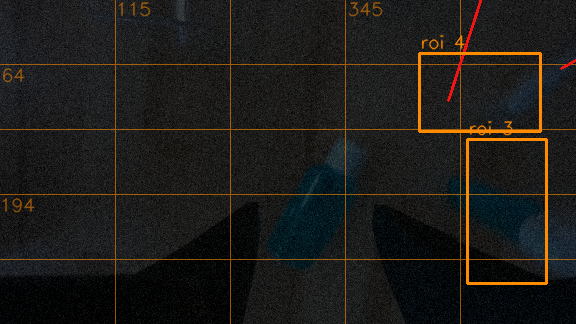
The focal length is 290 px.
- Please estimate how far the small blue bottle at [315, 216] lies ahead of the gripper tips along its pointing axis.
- Looking down the gripper's axis, the fingertips are behind the small blue bottle at [315, 216] by 5.6 centimeters.
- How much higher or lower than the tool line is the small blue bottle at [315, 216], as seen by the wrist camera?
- In the end effector frame, the vertical misalignment between the approach axis and the small blue bottle at [315, 216] is 3.3 centimeters down.
